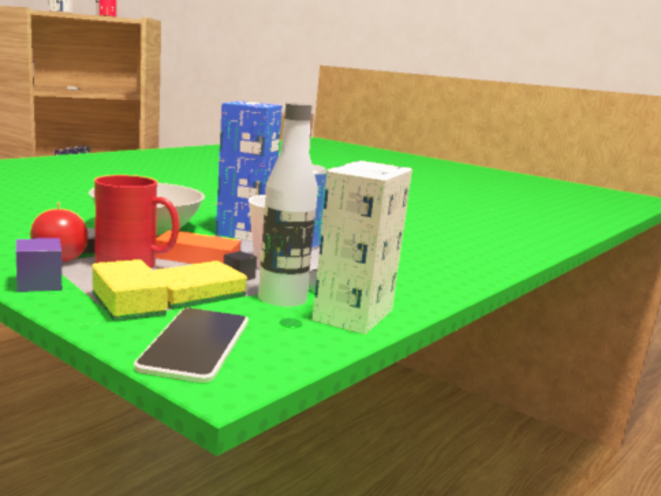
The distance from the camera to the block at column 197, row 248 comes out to 90.9 cm.
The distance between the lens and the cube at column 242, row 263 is 85.7 cm.
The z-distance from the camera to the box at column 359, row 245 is 72.2 cm.
